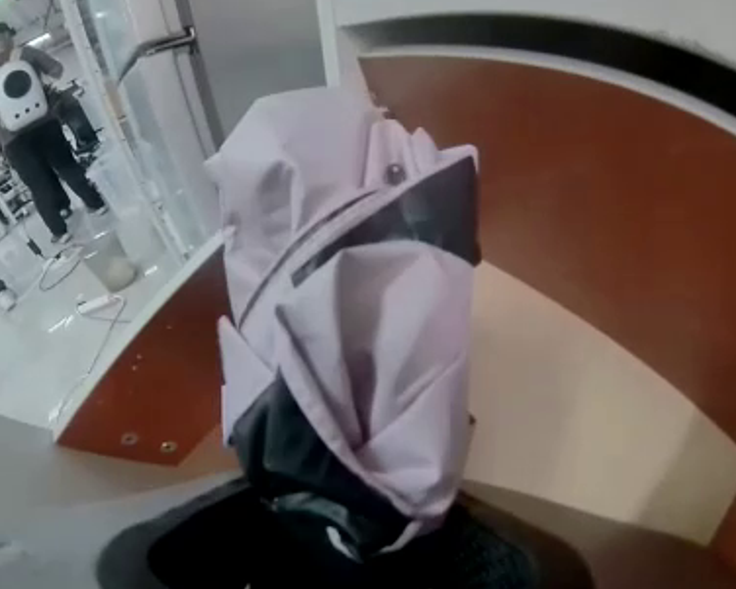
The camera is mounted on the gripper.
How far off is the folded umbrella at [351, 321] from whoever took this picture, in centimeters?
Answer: 5.6
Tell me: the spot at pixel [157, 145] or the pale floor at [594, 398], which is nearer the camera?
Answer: pale floor at [594, 398]
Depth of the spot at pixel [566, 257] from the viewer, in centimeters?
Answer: 13.8
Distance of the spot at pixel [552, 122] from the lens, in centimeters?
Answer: 9.3
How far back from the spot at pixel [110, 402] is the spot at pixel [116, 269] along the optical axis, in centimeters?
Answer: 88.9
